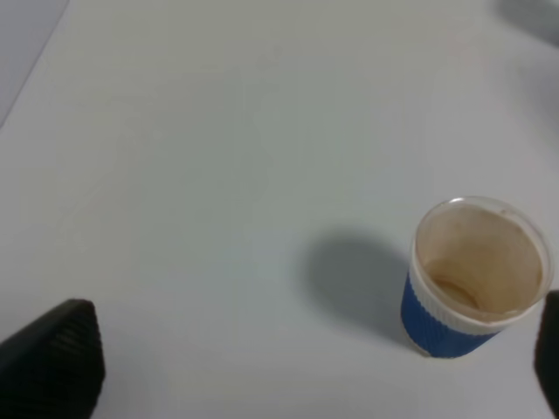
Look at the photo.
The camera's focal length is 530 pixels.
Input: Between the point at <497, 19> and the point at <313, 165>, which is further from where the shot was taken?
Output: The point at <497, 19>.
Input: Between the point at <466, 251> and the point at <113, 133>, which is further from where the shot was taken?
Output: The point at <113, 133>.
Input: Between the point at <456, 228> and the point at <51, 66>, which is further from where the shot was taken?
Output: The point at <51, 66>.
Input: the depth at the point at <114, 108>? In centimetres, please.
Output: 52.8 centimeters.
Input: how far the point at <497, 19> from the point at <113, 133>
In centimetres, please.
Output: 43.3 centimeters.
